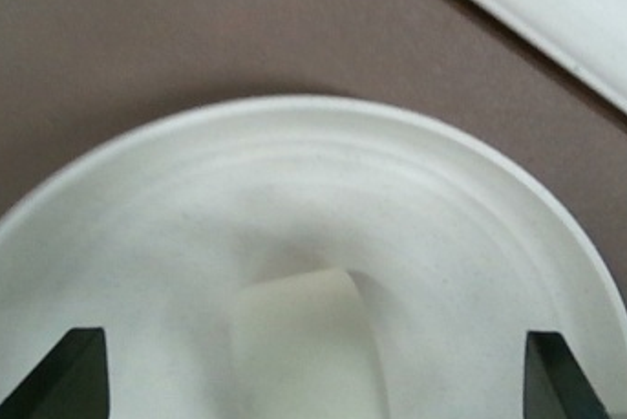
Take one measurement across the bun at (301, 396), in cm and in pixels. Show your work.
Actual size ≈ 3.5 cm
Endpoints: (242, 408), (382, 380)
Apparent size = sqrt((382 - 242)^2 + (408 - 380)^2) = 143 px
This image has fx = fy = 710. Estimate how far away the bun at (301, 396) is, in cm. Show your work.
Depth = focal length * actual size / apparent size = 710 * 3.5 / 143 = 17.4 cm
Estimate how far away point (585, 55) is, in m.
0.213
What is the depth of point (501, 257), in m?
0.211
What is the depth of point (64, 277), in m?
0.193
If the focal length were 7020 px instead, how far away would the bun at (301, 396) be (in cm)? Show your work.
Depth = focal length * actual size / apparent size = 7020 * 3.5 / 143 = 171.8 cm
